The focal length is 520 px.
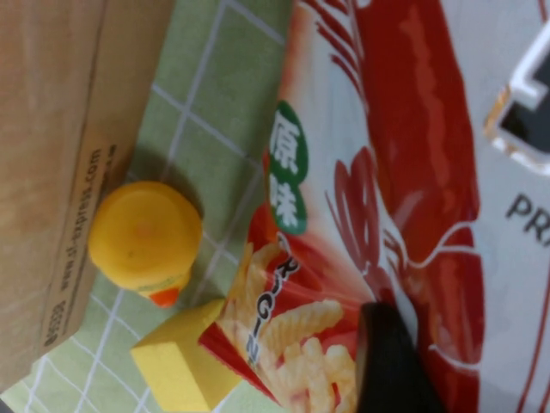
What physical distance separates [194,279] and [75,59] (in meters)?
0.116

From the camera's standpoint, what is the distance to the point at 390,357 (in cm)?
8.7

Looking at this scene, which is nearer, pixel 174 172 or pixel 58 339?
pixel 174 172

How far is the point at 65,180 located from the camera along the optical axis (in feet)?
0.682

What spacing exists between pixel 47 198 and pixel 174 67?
0.235ft

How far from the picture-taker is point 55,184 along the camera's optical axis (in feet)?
0.670

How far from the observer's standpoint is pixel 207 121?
0.209 m

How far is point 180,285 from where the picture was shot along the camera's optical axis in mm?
227

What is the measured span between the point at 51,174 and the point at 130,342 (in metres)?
0.140

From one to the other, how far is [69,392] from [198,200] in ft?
0.754

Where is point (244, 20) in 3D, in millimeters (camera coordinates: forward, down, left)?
(183, -68, 10)

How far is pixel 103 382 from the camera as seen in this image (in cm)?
34.2

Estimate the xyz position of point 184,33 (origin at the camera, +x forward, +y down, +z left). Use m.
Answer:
(0.198, -0.069, 0.033)

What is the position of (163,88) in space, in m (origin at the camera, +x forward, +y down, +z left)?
(0.214, -0.052, 0.045)

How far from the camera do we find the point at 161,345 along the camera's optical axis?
22.2cm

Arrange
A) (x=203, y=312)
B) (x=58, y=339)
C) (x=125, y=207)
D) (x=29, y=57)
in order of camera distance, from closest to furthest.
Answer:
(x=29, y=57) → (x=125, y=207) → (x=203, y=312) → (x=58, y=339)

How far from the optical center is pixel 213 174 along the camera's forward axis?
218mm

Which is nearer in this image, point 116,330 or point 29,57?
point 29,57

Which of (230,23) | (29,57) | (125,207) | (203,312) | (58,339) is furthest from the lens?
(58,339)

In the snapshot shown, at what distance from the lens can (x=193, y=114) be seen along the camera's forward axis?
0.211 m

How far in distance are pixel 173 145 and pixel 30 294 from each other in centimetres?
9.8

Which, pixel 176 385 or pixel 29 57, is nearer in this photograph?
pixel 29 57
